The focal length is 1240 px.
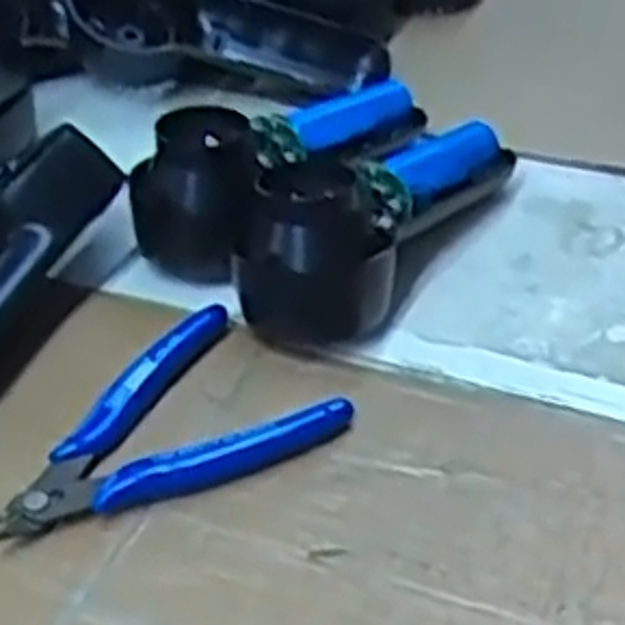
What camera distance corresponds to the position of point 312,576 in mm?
384

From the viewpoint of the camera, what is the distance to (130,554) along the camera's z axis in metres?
0.40

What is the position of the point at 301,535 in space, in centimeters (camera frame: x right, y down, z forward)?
(-0.4, 7.2, 39.7)

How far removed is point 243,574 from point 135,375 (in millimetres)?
91

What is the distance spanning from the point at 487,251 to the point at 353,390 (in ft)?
0.33

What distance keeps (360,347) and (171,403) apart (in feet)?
0.24

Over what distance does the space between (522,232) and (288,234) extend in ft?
0.40

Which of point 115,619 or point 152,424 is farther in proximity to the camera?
point 152,424

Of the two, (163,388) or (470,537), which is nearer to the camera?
(470,537)

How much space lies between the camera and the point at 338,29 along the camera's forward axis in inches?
23.82

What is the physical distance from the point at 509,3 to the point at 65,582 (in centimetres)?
42.2

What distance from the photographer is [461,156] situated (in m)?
0.52

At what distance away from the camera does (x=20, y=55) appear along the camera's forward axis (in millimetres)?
578

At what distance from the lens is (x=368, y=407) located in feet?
1.44

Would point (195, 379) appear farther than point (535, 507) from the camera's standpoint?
Yes

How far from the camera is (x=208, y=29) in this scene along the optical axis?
610 millimetres

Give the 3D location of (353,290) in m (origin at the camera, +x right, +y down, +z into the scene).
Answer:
(0.015, -0.008, 0.458)

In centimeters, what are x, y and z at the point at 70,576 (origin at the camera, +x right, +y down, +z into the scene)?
(-7.6, 8.3, 39.2)

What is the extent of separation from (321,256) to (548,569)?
0.14m

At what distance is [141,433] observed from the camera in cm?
43.4

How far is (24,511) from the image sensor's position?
40.1cm
